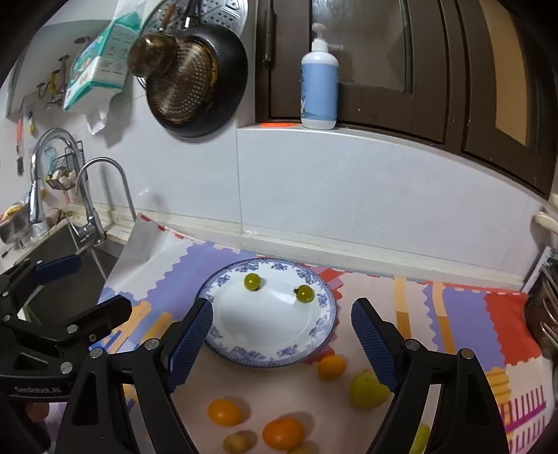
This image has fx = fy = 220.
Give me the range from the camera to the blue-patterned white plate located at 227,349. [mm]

Looks like 245 mm.

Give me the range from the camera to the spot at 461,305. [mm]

Looks like 291 mm.

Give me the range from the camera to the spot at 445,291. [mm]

Looks like 322 mm.

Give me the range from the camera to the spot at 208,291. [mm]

Looks like 331 mm.

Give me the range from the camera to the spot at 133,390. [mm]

Looks like 177 mm.

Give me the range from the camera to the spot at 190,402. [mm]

Looks like 184 mm.

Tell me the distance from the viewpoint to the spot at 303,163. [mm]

Around 324 mm.

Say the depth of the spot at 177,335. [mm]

It's roughly 77 mm from the lens.

